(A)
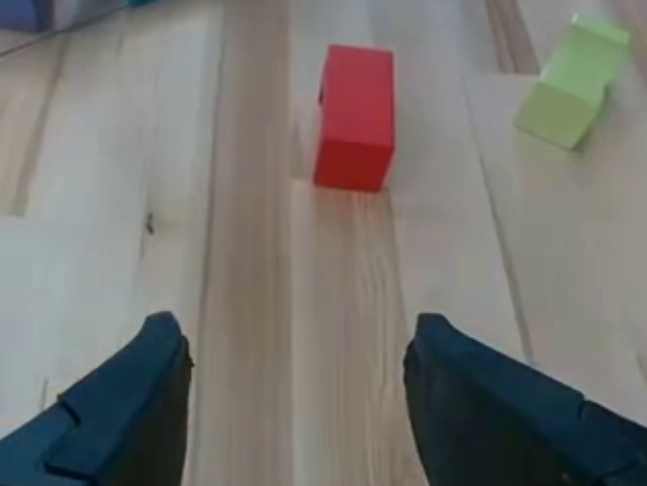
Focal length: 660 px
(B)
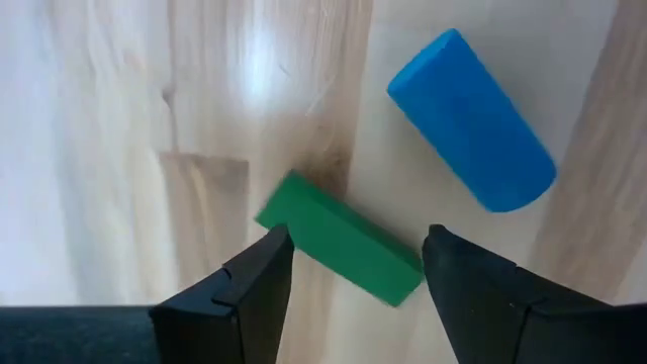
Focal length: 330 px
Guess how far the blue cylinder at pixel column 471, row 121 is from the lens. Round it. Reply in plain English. The blue cylinder at pixel column 471, row 121 lies at roughly 11 centimeters from the camera.
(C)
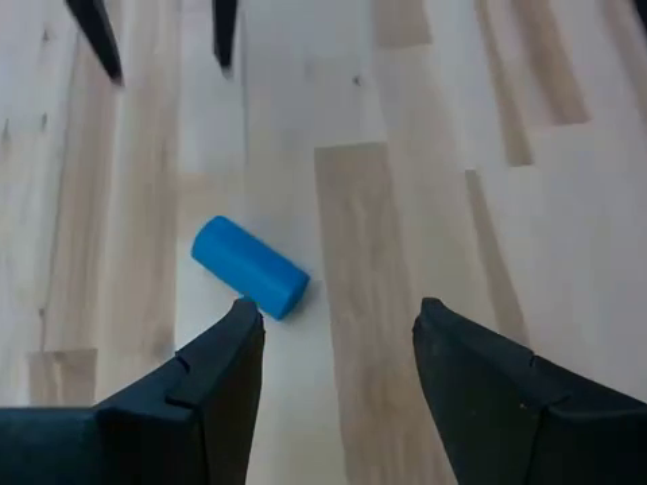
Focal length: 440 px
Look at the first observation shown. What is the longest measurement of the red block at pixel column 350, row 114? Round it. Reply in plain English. Lengthwise, the red block at pixel column 350, row 114 comes in at around 7 centimeters.
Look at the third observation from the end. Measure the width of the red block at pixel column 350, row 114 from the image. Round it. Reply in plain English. The red block at pixel column 350, row 114 is approximately 3 centimeters in width.
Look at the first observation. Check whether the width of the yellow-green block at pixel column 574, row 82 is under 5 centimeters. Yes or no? yes
